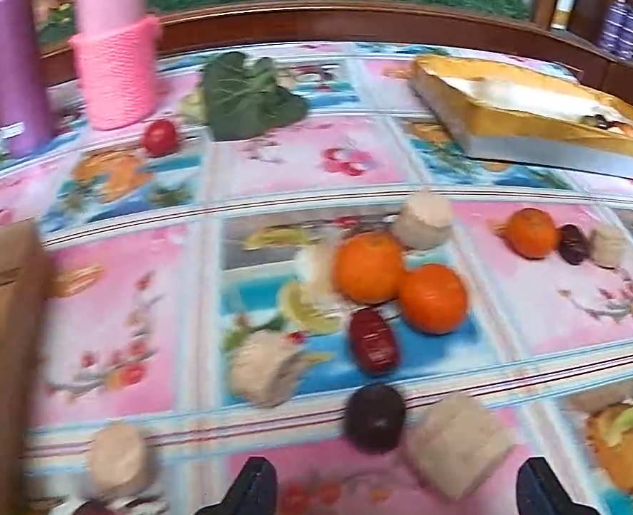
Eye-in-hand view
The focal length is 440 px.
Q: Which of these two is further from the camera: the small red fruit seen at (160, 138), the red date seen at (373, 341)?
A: small red fruit
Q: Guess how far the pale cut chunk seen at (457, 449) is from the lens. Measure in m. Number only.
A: 0.132
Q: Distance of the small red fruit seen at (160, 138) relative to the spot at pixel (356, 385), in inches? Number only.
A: 10.1
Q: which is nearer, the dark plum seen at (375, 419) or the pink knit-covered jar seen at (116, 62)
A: dark plum
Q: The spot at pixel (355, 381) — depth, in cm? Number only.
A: 18.0
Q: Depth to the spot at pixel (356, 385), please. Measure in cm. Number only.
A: 17.9
